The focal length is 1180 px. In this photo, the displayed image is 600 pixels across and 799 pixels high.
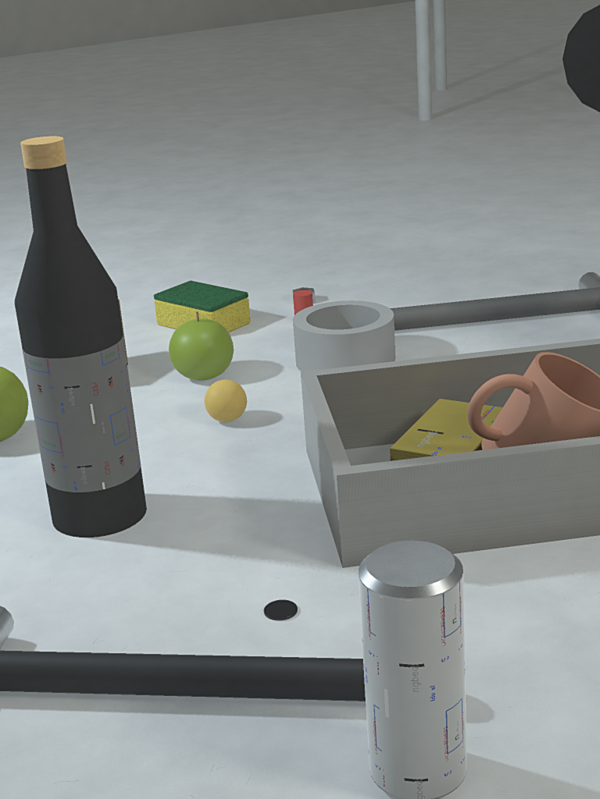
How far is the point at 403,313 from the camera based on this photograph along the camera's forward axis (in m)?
1.287

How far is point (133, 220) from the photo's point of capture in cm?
184.2

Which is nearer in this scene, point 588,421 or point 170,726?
point 170,726

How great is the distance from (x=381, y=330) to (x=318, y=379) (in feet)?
0.651

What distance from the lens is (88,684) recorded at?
72.3 centimetres

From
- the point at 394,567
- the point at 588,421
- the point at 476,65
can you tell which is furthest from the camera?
the point at 476,65

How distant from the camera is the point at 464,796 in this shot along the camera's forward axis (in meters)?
0.632

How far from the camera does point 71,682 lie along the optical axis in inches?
28.54

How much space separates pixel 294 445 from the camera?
3.445 feet

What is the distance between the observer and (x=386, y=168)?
6.740ft

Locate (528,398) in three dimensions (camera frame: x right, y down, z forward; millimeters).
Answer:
(167, -1, 866)

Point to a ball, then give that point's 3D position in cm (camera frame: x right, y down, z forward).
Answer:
(225,400), at (-6.8, 0.1, 108.2)

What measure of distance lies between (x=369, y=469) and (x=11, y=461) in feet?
1.260

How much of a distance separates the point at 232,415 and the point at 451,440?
24.6 centimetres

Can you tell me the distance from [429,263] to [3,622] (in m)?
0.887

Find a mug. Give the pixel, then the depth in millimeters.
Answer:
(541,404), 857 millimeters

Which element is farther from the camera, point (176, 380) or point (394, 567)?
point (176, 380)

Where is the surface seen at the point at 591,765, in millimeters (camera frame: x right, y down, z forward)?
(160, 200, 648)

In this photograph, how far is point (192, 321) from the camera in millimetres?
1195
